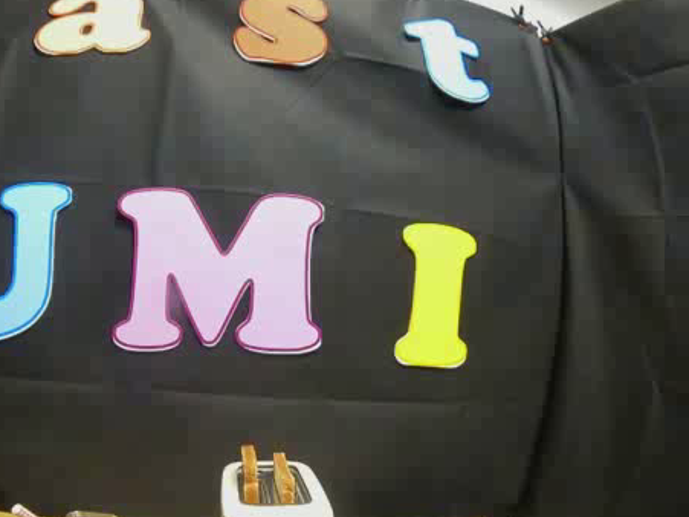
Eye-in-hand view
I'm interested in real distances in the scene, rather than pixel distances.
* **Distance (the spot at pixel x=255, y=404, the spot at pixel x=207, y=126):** 575 millimetres
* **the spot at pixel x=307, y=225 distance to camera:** 881 millimetres
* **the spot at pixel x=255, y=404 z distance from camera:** 793 millimetres
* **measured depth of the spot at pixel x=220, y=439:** 765 millimetres
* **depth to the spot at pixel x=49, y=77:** 798 millimetres
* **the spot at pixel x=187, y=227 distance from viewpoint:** 814 millimetres
